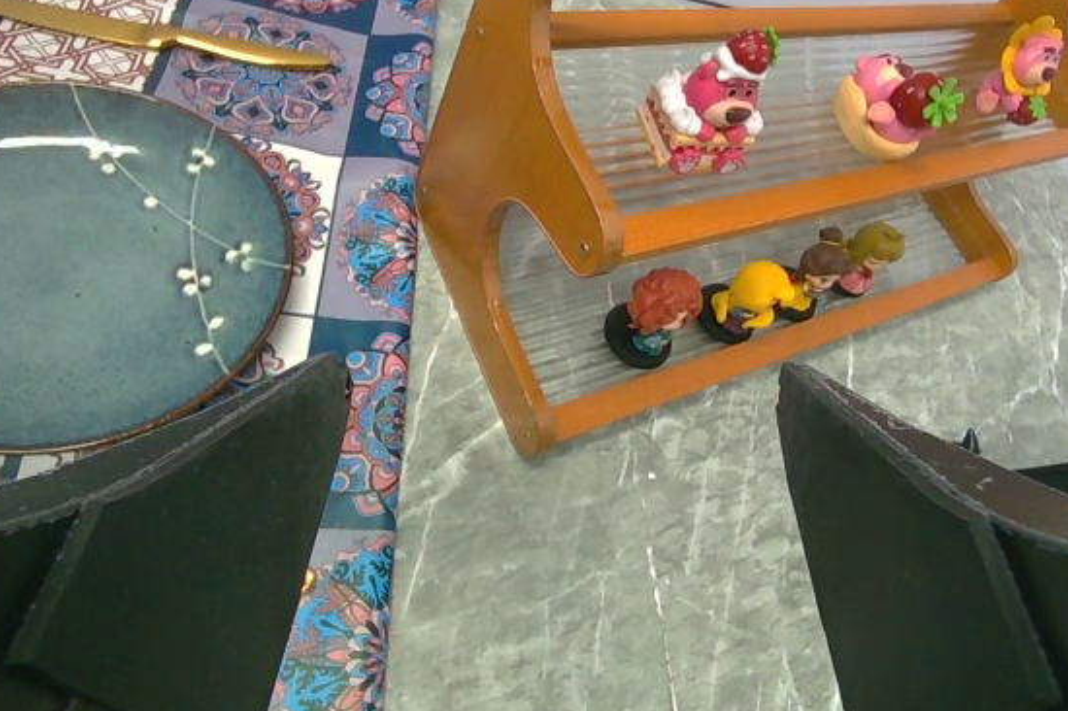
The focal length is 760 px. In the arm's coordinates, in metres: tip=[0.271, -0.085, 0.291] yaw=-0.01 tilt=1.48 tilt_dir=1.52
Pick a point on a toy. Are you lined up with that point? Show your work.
Toy: at (700, 115)
Going straight down, the gripper lands at: (358, 616)
Offset right in the picture ~ 0.094 m
Offset up in the picture ~ 0.194 m
Picture right, in the arm's axes = (cos(yaw), sin(yaw)) = (cos(-0.01), sin(-0.01)) = (1.000, -0.010)
Picture up, in the arm's axes = (-sin(yaw), cos(yaw)) = (0.010, 1.000)
Move = offset right * picture right + offset up * picture up = 0.094 * (1.000, -0.010) + 0.194 * (0.010, 1.000) = (0.096, 0.193) m
New position = tip + move = (0.271, -0.085) + (0.096, 0.193) = (0.367, 0.108) m
Length of the move = sqrt(0.096**2 + 0.193**2) = 0.216 m
Lined up (within 0.02 m)? 0.216 >= 0.02, so no
